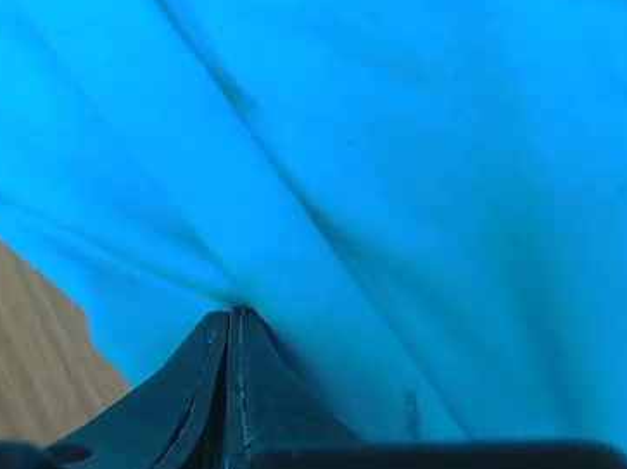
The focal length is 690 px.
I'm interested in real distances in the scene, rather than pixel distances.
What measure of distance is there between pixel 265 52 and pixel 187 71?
0.055 feet

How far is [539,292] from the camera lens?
5.58 inches

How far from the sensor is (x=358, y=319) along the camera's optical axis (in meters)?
0.15

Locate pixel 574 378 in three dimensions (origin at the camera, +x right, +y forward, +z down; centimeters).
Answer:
(5.3, 14.4, 3.0)

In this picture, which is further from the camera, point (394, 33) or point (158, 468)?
point (394, 33)

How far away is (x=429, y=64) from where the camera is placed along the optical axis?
0.437 ft

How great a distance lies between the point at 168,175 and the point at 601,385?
0.10 metres

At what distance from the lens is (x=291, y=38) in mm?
135

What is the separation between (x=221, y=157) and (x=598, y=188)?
7.4 centimetres

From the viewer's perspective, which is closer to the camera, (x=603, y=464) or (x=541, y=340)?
(x=603, y=464)

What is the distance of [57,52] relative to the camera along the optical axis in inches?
5.56

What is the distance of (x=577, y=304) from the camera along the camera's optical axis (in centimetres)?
14.0

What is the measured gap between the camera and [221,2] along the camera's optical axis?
13.6 cm

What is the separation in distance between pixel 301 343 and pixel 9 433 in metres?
0.08

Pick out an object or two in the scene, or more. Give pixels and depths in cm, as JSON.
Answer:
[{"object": "t-shirt", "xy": [389, 78], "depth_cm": 13.5}]

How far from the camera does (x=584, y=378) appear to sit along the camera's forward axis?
0.471 ft

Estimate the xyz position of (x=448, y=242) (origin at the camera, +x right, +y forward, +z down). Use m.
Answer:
(0.027, 0.142, 0.002)
